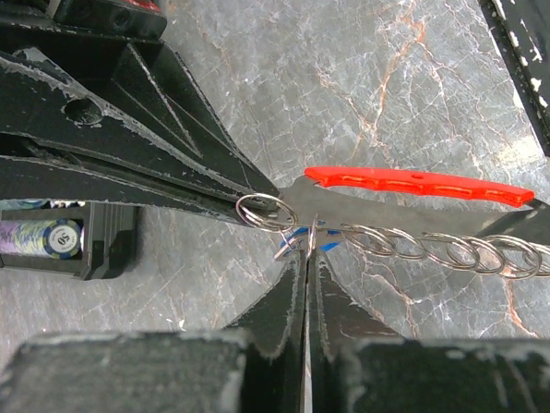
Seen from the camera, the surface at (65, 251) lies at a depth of 42.0 cm.
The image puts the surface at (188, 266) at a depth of 39.0 cm.
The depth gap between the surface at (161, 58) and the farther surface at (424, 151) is 10.5 cm.
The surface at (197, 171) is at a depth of 14.2 cm.
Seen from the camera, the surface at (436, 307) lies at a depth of 25.3 cm.
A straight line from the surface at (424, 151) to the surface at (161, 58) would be 18.3 cm long.
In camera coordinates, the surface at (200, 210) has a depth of 15.1 cm.
